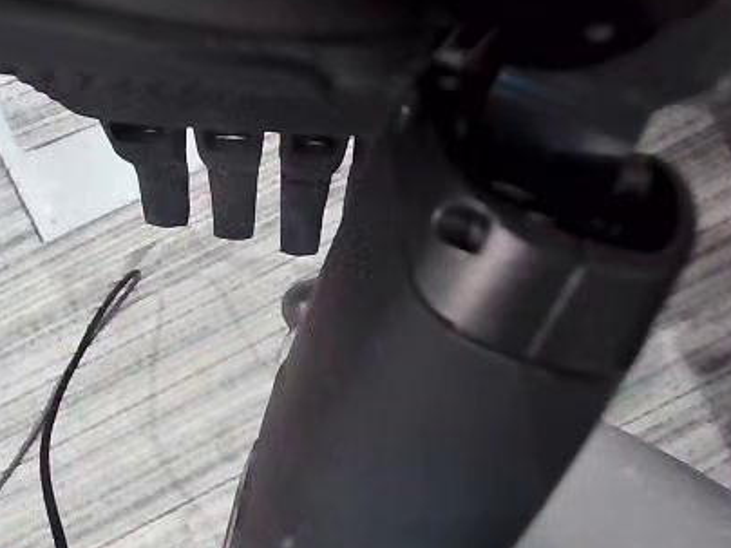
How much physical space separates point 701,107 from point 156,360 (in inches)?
26.93

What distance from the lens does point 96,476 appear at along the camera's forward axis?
1.984ft

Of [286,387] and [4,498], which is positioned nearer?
[286,387]

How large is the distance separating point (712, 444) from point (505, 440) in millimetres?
760

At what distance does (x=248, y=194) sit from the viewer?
16.8 centimetres

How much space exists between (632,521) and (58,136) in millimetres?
628

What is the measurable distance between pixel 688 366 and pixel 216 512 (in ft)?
1.885

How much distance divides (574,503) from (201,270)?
0.478m

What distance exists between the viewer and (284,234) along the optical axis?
0.166 meters

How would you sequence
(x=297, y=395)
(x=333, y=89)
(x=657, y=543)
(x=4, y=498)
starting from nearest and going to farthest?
1. (x=333, y=89)
2. (x=297, y=395)
3. (x=657, y=543)
4. (x=4, y=498)

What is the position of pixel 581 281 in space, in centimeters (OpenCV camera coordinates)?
(2.0, 0.1, 5.4)

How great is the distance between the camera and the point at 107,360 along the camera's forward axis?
60.2 cm

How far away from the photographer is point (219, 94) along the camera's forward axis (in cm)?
6.3

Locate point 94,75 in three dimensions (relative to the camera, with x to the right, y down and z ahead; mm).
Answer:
(-30, -22, 59)

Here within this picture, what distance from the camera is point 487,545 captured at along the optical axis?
7.5 centimetres

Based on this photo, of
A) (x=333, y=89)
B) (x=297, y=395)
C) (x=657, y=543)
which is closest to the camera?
(x=333, y=89)

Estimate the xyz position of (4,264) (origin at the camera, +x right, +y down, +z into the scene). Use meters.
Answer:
(-0.406, -0.010, 0.584)

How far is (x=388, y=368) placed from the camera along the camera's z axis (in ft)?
0.215

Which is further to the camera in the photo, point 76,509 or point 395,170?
point 76,509

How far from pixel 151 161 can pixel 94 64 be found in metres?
0.079

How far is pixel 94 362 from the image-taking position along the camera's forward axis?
60.0 cm

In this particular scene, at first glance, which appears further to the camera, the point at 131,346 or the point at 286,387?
the point at 131,346

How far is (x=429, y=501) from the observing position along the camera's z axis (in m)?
0.071
